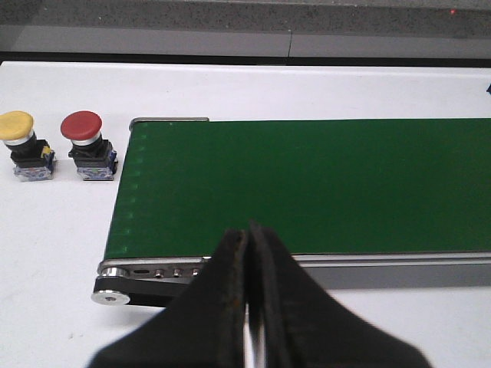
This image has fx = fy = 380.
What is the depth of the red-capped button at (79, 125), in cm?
35.1
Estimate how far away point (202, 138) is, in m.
0.369
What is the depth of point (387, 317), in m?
0.333
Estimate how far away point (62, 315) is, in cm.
32.7
